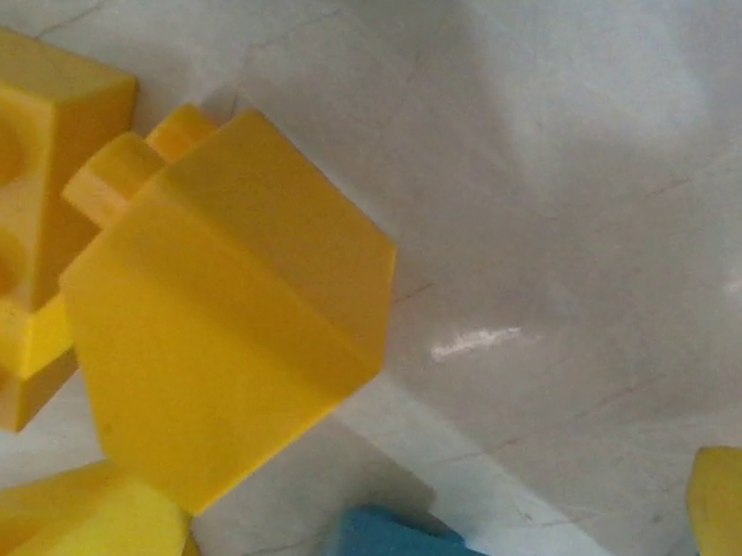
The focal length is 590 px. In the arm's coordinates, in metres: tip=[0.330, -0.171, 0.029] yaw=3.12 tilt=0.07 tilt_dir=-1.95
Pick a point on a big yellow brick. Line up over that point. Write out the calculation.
Big yellow brick: pixel (219, 315)
Where the gripper would land: (437, 432)
Gap right in the image ≈ -0.022 m
Gap up in the image ≈ 0.042 m
Image right, in the arm's axes = (cos(yaw), sin(yaw)) = (cos(3.12), sin(3.12)) = (-1.000, 0.022)
Image up, in the arm's axes = (-sin(yaw), cos(yaw)) = (-0.022, -1.000)
Move = gap right * image right + gap up * image up = -0.022 * (-1.000, 0.022) + 0.042 * (-0.022, -1.000) = (0.021, -0.042) m
New position = tip + move = (0.330, -0.171) + (0.021, -0.042) = (0.351, -0.213) m
Length of the move = sqrt(0.021^2 + (-0.042)^2) = 0.047 m
Lined up before the move (within 0.02 m)? 0.047 >= 0.02, so no
